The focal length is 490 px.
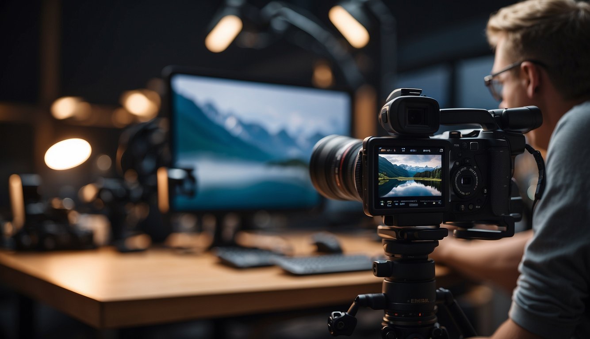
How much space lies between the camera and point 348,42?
87.4 inches

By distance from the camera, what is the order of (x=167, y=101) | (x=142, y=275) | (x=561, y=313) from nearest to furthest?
(x=561, y=313)
(x=142, y=275)
(x=167, y=101)

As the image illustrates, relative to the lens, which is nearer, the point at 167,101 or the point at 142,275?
the point at 142,275

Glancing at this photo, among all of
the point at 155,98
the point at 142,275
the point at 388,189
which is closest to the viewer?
the point at 388,189

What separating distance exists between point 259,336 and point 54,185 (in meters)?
3.60

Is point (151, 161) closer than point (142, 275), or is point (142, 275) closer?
point (142, 275)

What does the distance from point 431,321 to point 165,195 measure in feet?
2.89

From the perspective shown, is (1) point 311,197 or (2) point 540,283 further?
(1) point 311,197

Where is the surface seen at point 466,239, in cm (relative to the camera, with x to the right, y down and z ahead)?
(27, 11, 78)

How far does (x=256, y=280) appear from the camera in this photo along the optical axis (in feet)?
3.39

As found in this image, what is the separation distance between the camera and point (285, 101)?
156 centimetres

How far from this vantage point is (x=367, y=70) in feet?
7.47

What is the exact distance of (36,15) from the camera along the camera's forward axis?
4117mm

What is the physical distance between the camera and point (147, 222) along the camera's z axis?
5.40ft

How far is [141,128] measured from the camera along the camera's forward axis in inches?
61.4

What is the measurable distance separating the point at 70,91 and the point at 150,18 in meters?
1.18

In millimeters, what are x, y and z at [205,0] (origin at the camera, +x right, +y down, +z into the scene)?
(-1026, -1953, 5656)

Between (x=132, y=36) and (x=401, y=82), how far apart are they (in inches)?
115

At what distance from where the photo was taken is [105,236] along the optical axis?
167cm

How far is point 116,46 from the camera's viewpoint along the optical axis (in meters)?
4.95

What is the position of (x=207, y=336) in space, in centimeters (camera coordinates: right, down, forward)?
(-48, 91, 268)

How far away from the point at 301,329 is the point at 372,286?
2.02m

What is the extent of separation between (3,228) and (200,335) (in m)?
1.52
